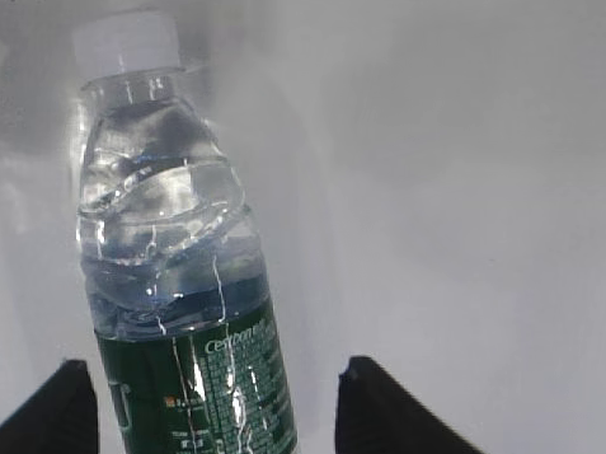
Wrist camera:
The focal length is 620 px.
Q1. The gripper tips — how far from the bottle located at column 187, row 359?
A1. Approximately 2.6 inches

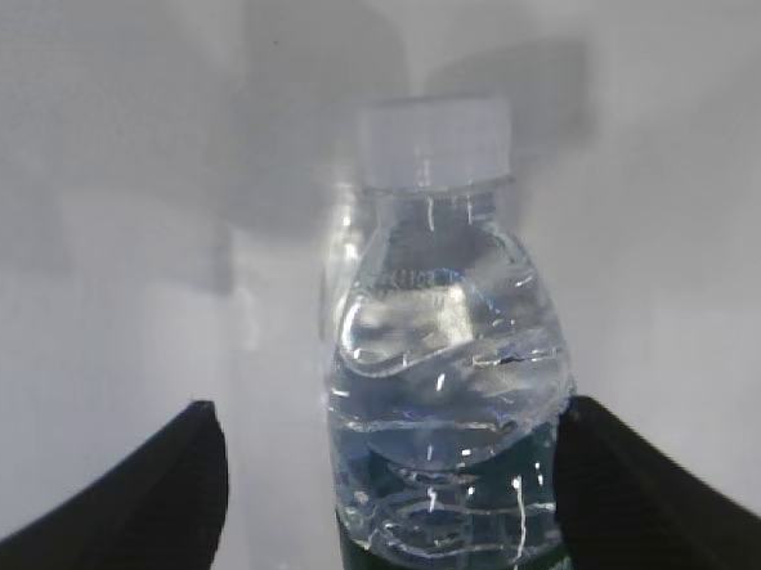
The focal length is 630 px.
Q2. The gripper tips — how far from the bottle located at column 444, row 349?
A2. Approximately 0.8 inches

